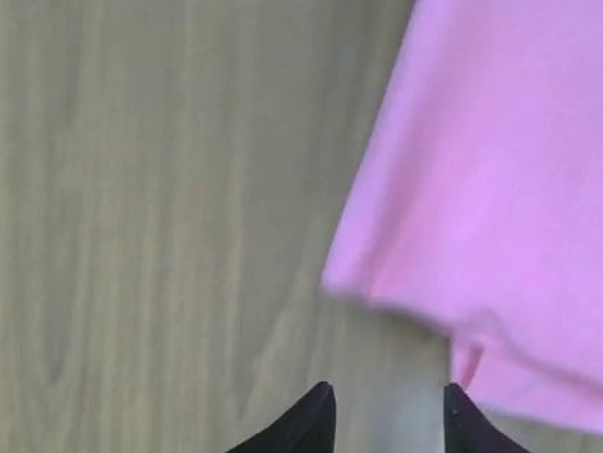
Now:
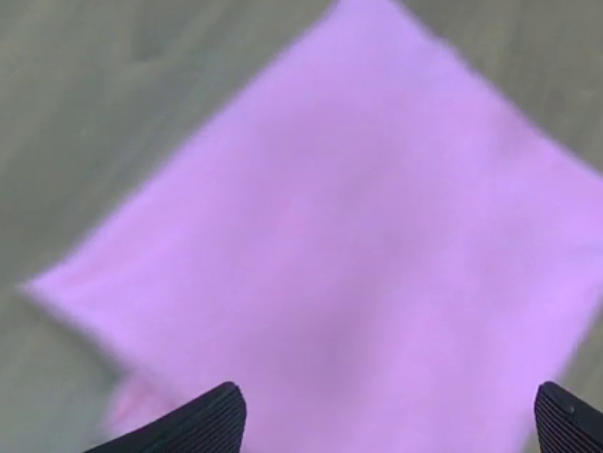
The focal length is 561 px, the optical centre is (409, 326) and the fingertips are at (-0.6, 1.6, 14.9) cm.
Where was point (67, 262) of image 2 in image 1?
[347, 234]
